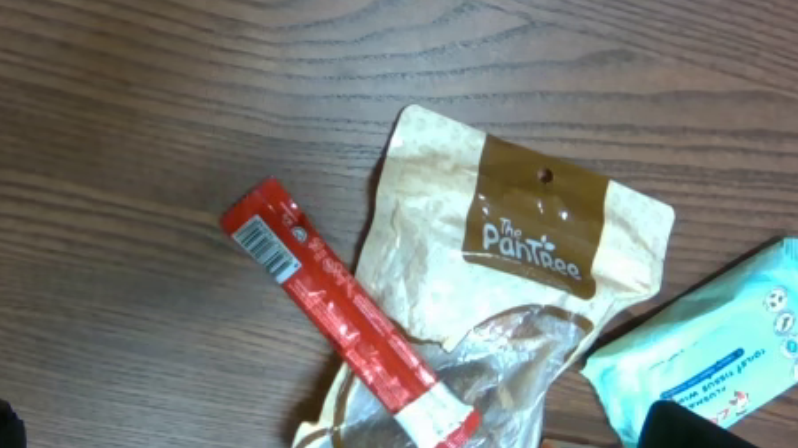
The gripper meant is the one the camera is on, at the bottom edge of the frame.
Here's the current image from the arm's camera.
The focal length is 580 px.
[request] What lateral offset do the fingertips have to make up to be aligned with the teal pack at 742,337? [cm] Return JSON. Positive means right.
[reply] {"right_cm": 21.6}
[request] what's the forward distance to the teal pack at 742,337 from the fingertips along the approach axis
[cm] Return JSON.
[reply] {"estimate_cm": 16.9}
